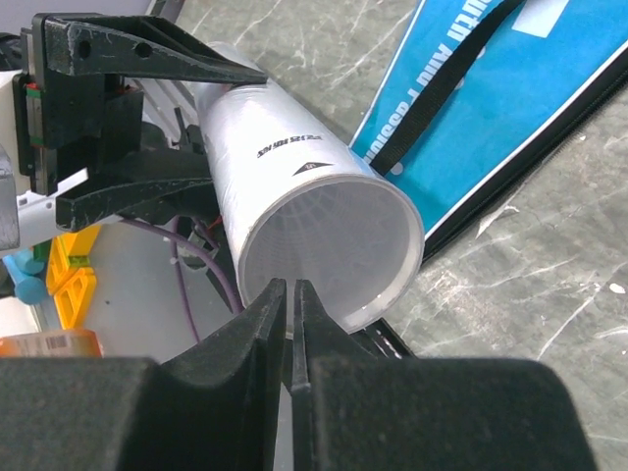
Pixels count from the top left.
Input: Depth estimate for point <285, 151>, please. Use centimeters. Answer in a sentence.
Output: Looking through the camera, point <285, 151> is about 16 cm away.
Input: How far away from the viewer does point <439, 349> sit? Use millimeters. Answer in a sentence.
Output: The camera is separated from point <439, 349> by 329 mm.
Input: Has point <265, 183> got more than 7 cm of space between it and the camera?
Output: yep
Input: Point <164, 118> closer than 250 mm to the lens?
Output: nope
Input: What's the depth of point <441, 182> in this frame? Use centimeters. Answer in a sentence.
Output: Relative to the camera, point <441, 182> sits at a depth of 32 cm.
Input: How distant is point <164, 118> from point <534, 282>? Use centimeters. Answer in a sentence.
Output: The actual distance between point <534, 282> and point <164, 118> is close to 50 cm.
